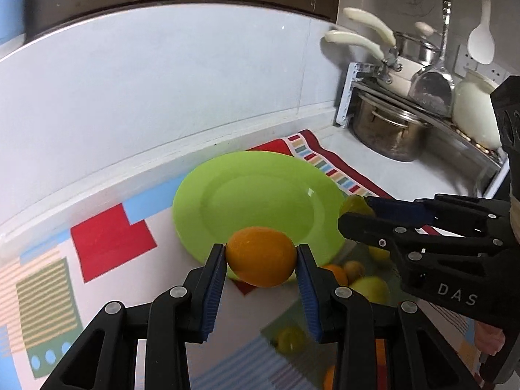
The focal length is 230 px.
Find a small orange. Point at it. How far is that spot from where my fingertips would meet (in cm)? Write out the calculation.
Where the fingertips would meet: at (260, 251), depth: about 13.1 cm
Small orange: at (262, 255), depth: about 10.6 cm
Ahead = object depth - fingertip depth = 10.6 - 13.1 = -2.5 cm
Right of the fingertips: about 0.1 cm
Down from the fingertips: about -0.4 cm
Straight-line distance = sqrt(ahead^2 + right^2 + down^2) = sqrt((-2.5)^2 + 0.1^2 + (-0.4)^2) = 2.5 cm
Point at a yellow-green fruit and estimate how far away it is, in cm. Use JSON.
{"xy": [374, 288], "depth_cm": 16.9}
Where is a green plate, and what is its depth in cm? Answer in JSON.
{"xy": [235, 190], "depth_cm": 30.7}
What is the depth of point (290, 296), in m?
0.208
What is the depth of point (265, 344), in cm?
16.9
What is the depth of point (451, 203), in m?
0.123
